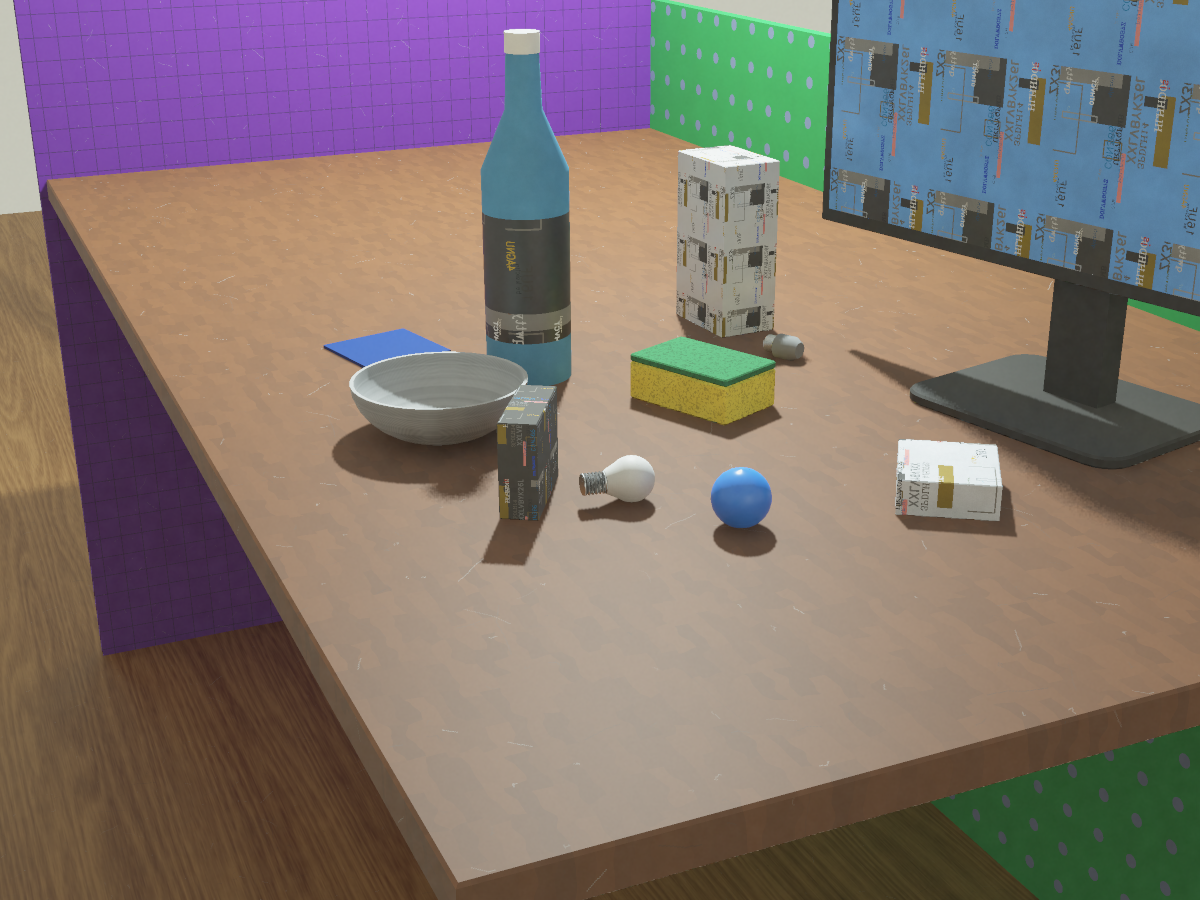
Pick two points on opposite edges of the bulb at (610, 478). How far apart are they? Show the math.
True span ~ 5.4 cm
Edge pixels: (579, 478), (654, 478)
Span in the image = 654 - 579 = 75 px
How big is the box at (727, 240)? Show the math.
True span ~ 18.4 cm
Edge pixels: (725, 336), (729, 145)
Span in the image = sqrt((729 - 725)**2 + (336 - 145)**2) = 191 px
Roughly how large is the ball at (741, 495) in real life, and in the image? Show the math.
True span ~ 4.1 cm
Edge pixels: (741, 467), (741, 527)
Span in the image = 527 - 467 = 60 px
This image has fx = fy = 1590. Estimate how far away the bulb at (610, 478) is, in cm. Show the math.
Depth = focal length * true span / span in the image = 1590 * 5.4 / 75 = 114.5 cm
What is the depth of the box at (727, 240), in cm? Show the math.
Depth = focal length * true span / span in the image = 1590 * 18.4 / 191 = 153.2 cm
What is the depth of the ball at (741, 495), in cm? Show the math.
Depth = focal length * true span / span in the image = 1590 * 4.1 / 60 = 108.6 cm
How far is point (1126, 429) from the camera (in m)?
1.26
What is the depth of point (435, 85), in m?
2.42
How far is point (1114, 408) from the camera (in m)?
1.31
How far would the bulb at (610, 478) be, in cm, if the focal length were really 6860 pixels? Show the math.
Depth = focal length * true span / span in the image = 6860 * 5.4 / 75 = 493.9 cm
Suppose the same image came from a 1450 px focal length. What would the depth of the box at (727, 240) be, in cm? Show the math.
Depth = focal length * true span / span in the image = 1450 * 18.4 / 191 = 139.7 cm
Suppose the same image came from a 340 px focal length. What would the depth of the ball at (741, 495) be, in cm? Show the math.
Depth = focal length * true span / span in the image = 340 * 4.1 / 60 = 23.2 cm
